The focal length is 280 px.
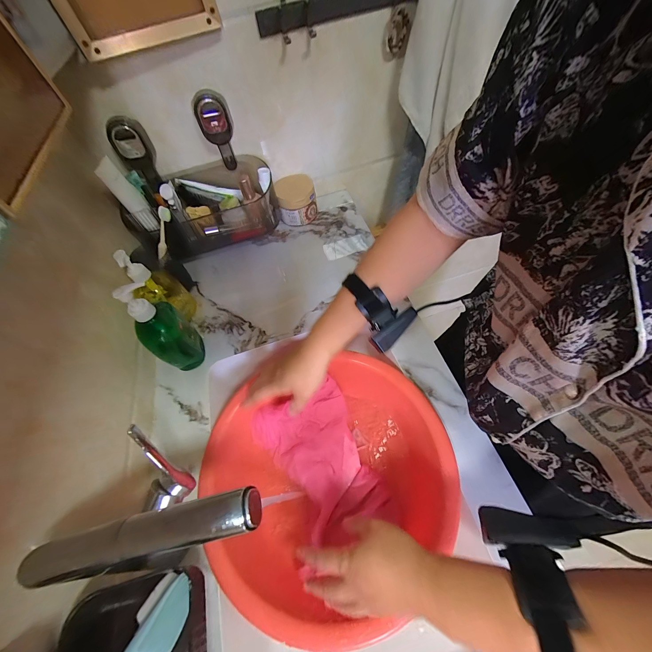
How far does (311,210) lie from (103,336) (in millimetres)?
495

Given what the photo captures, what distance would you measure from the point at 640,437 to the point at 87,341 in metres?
0.637

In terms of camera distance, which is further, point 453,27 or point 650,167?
point 453,27

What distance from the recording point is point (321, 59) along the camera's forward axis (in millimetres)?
524

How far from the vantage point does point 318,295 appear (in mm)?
711

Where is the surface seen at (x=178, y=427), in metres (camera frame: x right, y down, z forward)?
(-0.246, 0.169, 0.467)

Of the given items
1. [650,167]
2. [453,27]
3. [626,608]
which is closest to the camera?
[650,167]

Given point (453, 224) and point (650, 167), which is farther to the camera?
point (453, 224)

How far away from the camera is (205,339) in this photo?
0.552 m

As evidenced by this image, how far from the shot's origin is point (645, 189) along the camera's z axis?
139mm

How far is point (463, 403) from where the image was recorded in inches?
16.95

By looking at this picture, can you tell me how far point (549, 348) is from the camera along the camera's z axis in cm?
22.5

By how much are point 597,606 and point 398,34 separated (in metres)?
0.782

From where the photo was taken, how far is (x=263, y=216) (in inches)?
25.34

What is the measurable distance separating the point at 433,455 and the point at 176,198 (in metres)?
0.663

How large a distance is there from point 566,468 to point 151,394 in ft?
1.952

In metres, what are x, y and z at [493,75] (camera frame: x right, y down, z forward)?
(0.128, -0.191, 0.214)

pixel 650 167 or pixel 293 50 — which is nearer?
pixel 650 167

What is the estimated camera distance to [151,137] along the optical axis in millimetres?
562

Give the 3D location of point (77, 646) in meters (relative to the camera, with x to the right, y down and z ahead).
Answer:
(-0.228, 0.294, 0.258)

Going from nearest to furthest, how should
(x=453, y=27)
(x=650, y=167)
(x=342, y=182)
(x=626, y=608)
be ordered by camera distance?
(x=650, y=167) < (x=626, y=608) < (x=453, y=27) < (x=342, y=182)

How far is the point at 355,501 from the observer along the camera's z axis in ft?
1.412

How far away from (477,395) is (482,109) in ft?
0.888
